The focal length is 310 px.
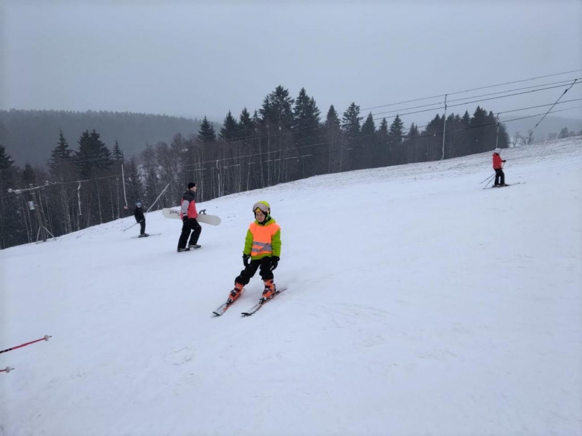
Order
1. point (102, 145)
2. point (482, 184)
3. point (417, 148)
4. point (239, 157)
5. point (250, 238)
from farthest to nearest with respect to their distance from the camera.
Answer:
point (417, 148) → point (102, 145) → point (239, 157) → point (482, 184) → point (250, 238)

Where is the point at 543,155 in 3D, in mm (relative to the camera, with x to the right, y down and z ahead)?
(21210, -5260, 26281)

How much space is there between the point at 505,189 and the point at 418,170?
843 inches

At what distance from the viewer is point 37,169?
5894cm

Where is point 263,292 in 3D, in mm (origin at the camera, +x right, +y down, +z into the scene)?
(-521, 1392, 5832)

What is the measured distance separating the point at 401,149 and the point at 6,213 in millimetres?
74660

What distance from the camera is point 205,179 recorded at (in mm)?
50188

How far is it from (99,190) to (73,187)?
3783 mm

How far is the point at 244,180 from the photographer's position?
5053 cm

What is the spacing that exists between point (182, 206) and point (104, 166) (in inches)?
2113

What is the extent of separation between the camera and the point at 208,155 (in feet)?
167

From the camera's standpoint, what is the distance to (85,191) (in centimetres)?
5028

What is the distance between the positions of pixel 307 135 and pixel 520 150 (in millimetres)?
29679

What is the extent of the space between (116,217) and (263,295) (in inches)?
2135

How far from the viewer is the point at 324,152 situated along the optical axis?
53.3 m

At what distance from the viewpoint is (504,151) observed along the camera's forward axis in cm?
3547

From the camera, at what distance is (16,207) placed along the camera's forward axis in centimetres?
5012

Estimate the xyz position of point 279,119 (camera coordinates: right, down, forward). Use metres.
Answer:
(-1.98, -17.12, 54.19)

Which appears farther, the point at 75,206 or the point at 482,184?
the point at 75,206

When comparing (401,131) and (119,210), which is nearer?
(119,210)

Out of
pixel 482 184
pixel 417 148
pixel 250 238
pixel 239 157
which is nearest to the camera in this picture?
pixel 250 238

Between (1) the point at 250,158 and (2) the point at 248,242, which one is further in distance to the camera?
(1) the point at 250,158

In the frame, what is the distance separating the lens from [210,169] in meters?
49.2
